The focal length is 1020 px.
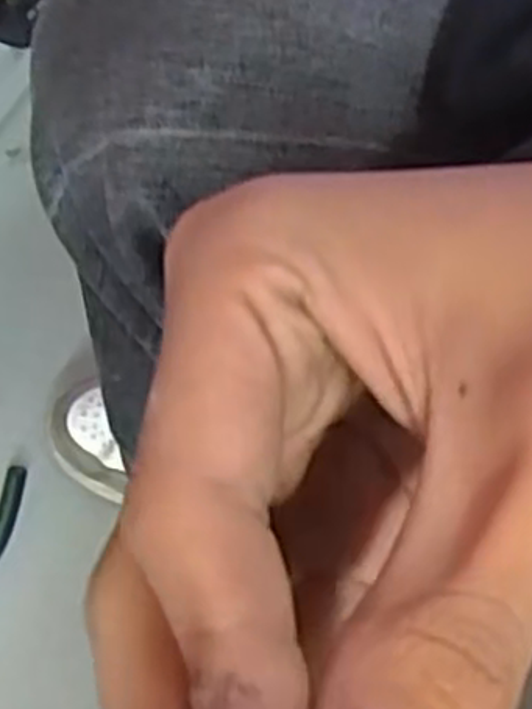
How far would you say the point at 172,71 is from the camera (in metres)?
0.219

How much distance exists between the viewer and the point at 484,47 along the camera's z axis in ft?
0.692

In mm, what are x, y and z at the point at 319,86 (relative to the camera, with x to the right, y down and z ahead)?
(11, -58, 219)

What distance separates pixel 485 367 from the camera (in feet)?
0.444

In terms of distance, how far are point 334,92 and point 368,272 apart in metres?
0.091

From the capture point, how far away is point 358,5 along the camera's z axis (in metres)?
0.222

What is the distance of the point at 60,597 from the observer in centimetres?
70.5

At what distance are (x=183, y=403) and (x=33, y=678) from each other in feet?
1.981

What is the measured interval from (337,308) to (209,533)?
0.117 feet

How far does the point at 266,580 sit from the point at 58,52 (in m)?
0.159

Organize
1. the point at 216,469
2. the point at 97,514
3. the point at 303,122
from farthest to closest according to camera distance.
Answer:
the point at 97,514 > the point at 303,122 > the point at 216,469

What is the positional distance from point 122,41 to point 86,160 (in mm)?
32

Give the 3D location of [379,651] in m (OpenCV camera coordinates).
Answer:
(0.013, 0.034, 0.118)

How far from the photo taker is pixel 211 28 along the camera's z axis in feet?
0.712

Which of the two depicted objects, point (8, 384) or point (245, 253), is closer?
point (245, 253)

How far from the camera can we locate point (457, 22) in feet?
0.746

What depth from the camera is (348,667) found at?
118 mm

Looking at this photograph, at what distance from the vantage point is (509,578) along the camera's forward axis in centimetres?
12.1

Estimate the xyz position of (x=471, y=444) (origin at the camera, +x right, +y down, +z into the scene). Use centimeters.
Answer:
(2.7, 1.2, 13.3)

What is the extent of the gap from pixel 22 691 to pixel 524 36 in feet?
1.958

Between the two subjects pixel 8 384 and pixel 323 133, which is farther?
pixel 8 384

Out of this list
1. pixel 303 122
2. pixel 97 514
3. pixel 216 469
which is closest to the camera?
pixel 216 469
